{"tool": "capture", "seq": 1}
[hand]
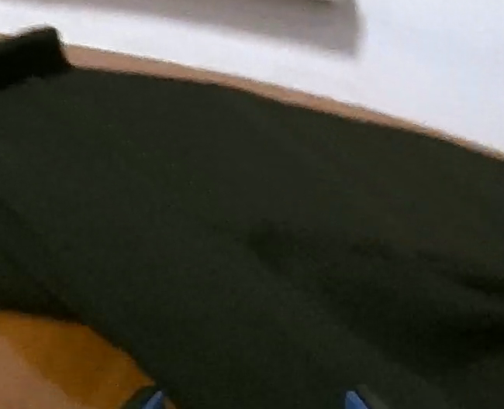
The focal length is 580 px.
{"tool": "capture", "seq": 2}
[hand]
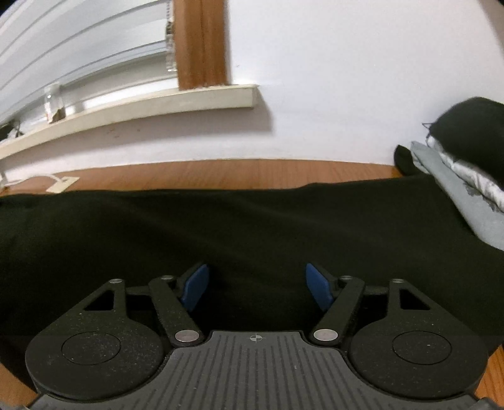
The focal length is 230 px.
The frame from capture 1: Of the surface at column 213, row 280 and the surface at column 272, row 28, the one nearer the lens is the surface at column 213, row 280.
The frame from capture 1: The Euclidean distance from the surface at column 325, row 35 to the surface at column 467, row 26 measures 0.116 meters.
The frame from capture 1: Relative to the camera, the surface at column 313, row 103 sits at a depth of 0.454 meters.
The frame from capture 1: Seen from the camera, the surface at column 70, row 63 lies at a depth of 0.447 meters.
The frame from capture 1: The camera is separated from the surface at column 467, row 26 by 0.427 meters.
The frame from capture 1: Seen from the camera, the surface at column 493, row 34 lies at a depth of 0.426 meters.
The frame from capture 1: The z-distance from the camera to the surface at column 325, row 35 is 0.454 meters.
